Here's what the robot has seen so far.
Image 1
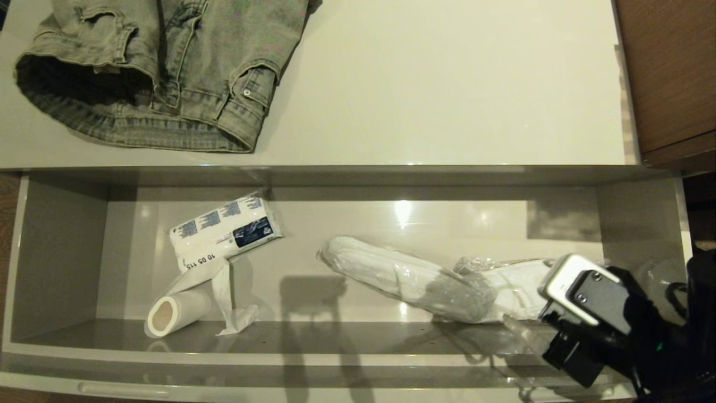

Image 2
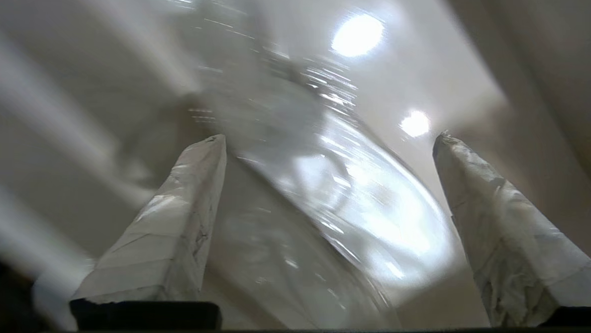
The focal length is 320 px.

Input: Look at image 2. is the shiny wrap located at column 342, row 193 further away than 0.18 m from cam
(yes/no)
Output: Yes
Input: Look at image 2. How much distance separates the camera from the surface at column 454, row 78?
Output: Approx. 0.291 m
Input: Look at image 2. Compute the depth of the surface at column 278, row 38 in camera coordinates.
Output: Approx. 0.288 m
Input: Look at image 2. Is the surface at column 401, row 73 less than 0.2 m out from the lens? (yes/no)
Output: No
